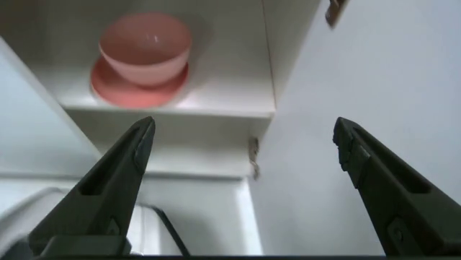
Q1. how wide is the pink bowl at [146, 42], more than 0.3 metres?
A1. no

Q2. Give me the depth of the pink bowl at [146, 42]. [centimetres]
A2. about 43.0 centimetres

